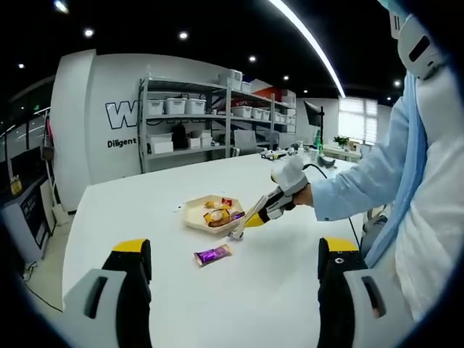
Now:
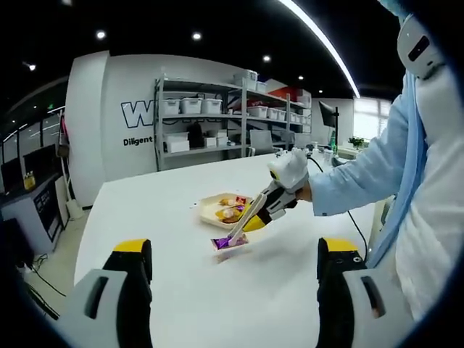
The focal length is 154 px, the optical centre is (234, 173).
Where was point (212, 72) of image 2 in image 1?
[197, 72]
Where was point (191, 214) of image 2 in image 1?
[175, 219]
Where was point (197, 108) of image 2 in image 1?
[181, 108]
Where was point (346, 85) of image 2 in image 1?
[332, 85]
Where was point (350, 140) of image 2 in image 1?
[335, 139]
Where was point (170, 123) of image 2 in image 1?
[153, 124]
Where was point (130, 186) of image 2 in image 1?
[113, 190]
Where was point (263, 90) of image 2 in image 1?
[248, 90]
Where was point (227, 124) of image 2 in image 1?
[211, 124]
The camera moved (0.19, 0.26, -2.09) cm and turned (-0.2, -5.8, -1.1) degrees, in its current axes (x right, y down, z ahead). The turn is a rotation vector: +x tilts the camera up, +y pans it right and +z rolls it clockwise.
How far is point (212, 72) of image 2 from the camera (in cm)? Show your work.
In image 1: (197, 72)
Lens distortion: too large to triangulate
Depth by eye ≈ 274.9 cm
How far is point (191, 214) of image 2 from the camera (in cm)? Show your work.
In image 1: (175, 219)
Lens distortion: too large to triangulate
Depth by eye ≈ 52.0 cm
